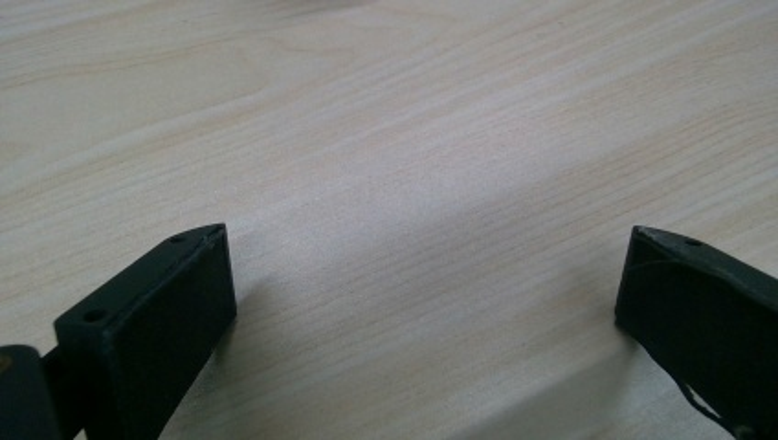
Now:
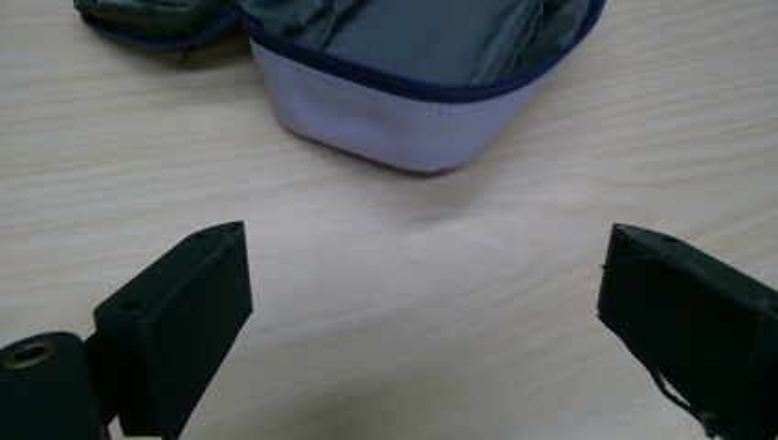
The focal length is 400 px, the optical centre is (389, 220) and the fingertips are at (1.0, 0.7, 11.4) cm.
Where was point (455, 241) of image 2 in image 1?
[343, 25]
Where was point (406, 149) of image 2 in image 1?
out of view
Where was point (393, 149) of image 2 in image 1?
out of view
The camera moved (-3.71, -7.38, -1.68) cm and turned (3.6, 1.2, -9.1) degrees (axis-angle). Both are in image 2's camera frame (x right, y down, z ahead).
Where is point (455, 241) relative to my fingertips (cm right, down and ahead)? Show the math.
In image 1: (343, 25)
Lens distortion: small
Corrected for the turn = (343, 25) rotated by (-3.6, -1.2, 9.1) degrees = (365, 50)
Parallax in y = 50 - 241 = -191 px
Pixels from centre = 50 - 220 = -170 px
Depth = (focal length × move down - pixels from centre × move ahead) / parallax = (400 × (-7.38) - (-170) × (-1.68)) / (-191) = (-2952 - 285.6) / (-191) = -3237.6 / (-191) = 17.0 cm
Right of the camera = (x - centre x) × depth / focal length = (455 - 389) × 17.0 / 400 = 2.8 cm
Down from the camera = (y - centre y) × depth / focal length = (241 - 220) × 17.0 / 400 = 0.9 cm
From the fingertips = (right, down, depth) - fingertips = (2.8, 0.9, 17.0) - (1.0, 0.7, 11.4) = (1.8, 0.2, 5.6) cm
Between the fingers? no
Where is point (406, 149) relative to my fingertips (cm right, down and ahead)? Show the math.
In image 1: out of view, so can't triangulate
Depth ≈ 15.5 cm
Right of the camera = (x - centre x) × depth / focal length = (406 - 389) × 15.5 / 400 = 0.7 cm
Down from the camera = (y - centre y) × depth / focal length = (149 - 220) × 15.5 / 400 = -2.8 cm
From the fingertips = (right, down, depth) - fingertips = (0.7, -2.8, 15.5) - (1.0, 0.7, 11.4) = (-0.3, -3.5, 4.1) cm
Between the fingers? no
